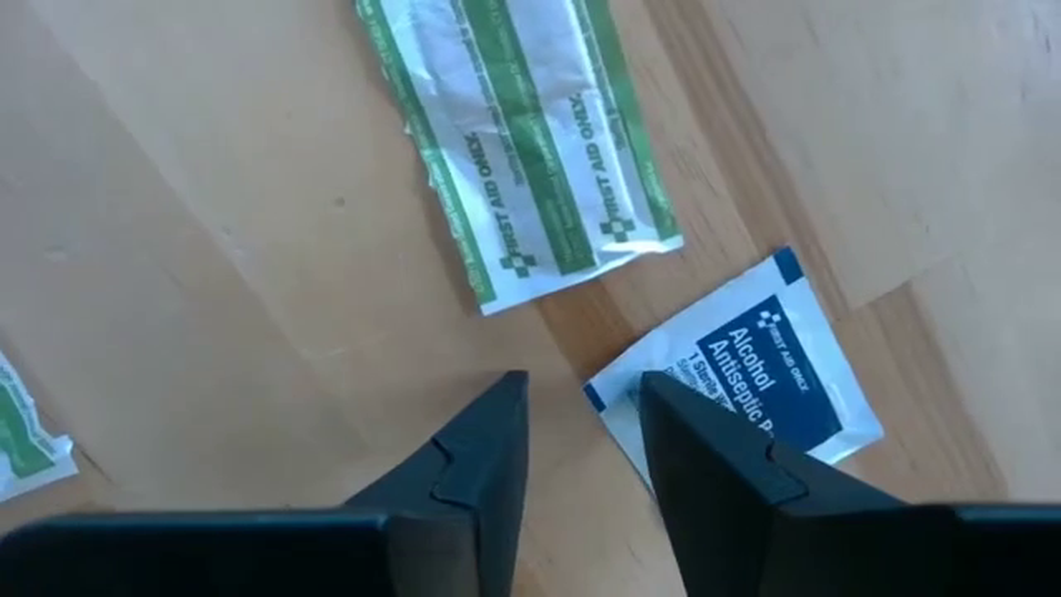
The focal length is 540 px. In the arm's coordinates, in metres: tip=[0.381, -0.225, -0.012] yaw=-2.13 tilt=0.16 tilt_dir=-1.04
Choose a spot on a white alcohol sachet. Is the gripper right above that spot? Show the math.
White alcohol sachet: pixel (748, 373)
Where the gripper would land: (592, 391)
Offset right in the image: about 0.031 m
Offset up in the image: about 0.004 m
Image right, in the arm's axes = (cos(yaw), sin(yaw)) = (cos(-2.13), sin(-2.13)) = (-0.531, -0.848)
Image up, in the arm's axes = (-sin(yaw), cos(yaw)) = (0.848, -0.531)
Move = offset right * image right + offset up * image up = 0.031 * (-0.531, -0.848) + 0.004 * (0.848, -0.531) = (-0.013, -0.028) m
New position = tip + move = (0.381, -0.225) + (-0.013, -0.028) = (0.368, -0.253) m
Length of the move = sqrt((-0.013)^2 + (-0.028)^2) = 0.031 m
Lined up (within 0.02 m)? 0.031 >= 0.02, so no
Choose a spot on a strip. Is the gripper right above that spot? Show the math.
Strip: pixel (523, 150)
Where the gripper would land: (592, 391)
Offset right in the image: about -0.015 m
Offset up in the image: about 0.046 m
Image right, in the arm's axes = (cos(yaw), sin(yaw)) = (cos(-2.13), sin(-2.13)) = (-0.531, -0.848)
Image up, in the arm's axes = (-sin(yaw), cos(yaw)) = (0.848, -0.531)
Move = offset right * image right + offset up * image up = -0.015 * (-0.531, -0.848) + 0.046 * (0.848, -0.531) = (0.047, -0.012) m
New position = tip + move = (0.381, -0.225) + (0.047, -0.012) = (0.428, -0.237) m
Length of the move = sqrt(0.047^2 + (-0.012)^2) = 0.049 m
Lined up (within 0.02 m)? 0.049 >= 0.02, so no
